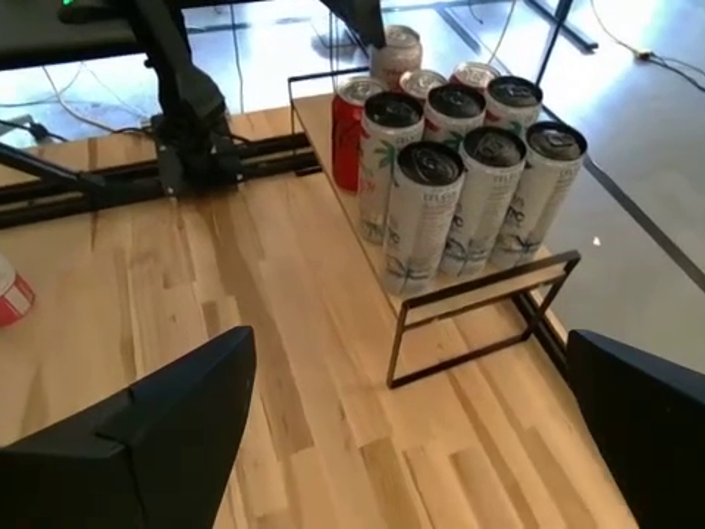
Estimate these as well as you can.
> quick q: the point at column 162, row 97 under 49 inches from the cam? True or false?
true
> How much farther away does the point at column 376, row 384 sit than the point at column 532, row 212?
5.6 inches
> Which one is less deep in the scene, the point at column 485, row 454 or the point at column 542, row 159?
the point at column 542, row 159
> Depth of the point at column 551, row 281 from the viewer?
20.0 inches
> how far away is the point at column 532, row 212 from the point at column 551, row 281
4.3 inches
> Say how far the point at column 485, row 454 is from the point at column 542, row 159.
13.1 inches
